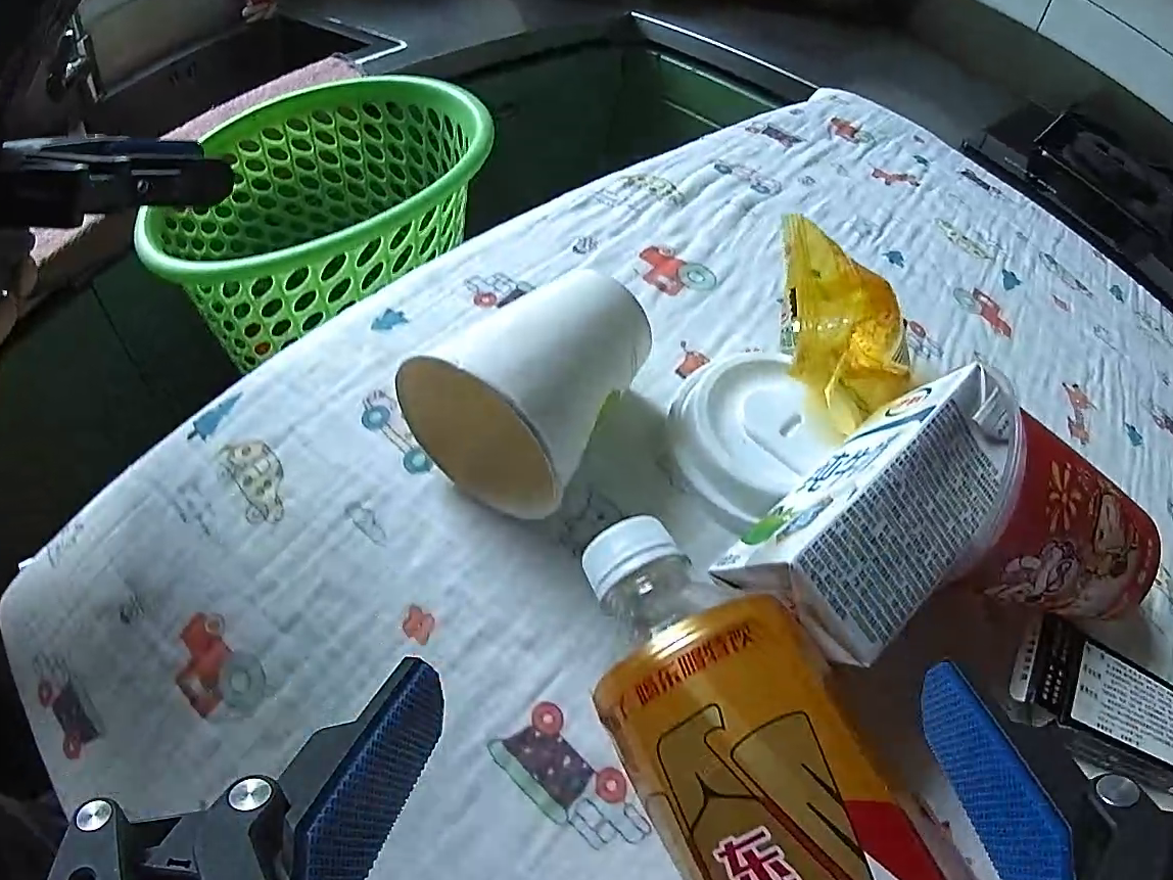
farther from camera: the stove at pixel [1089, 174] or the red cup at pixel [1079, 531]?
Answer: That would be the stove.
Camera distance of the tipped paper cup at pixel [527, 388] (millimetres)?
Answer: About 192 mm.
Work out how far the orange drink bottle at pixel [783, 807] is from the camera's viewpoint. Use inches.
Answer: Estimated at 5 in.
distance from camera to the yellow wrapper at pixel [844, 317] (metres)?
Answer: Depth: 0.22 m.
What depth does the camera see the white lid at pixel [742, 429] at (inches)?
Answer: Approximately 10 in.
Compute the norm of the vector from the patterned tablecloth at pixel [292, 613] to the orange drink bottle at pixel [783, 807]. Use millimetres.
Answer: Close to 182 mm.
